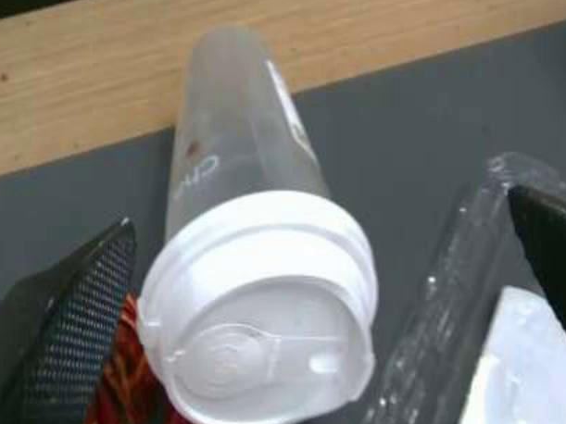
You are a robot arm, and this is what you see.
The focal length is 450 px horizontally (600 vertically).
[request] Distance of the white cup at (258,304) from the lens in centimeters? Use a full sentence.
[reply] Along the camera's viewing axis, the white cup at (258,304) is 14.2 cm out.
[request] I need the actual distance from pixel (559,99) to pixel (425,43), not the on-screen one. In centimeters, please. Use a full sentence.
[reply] The segment joining pixel (559,99) and pixel (425,43) has a length of 10.0 cm.
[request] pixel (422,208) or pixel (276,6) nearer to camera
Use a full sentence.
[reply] Between pixel (422,208) and pixel (276,6), the one closer to the camera is pixel (422,208).
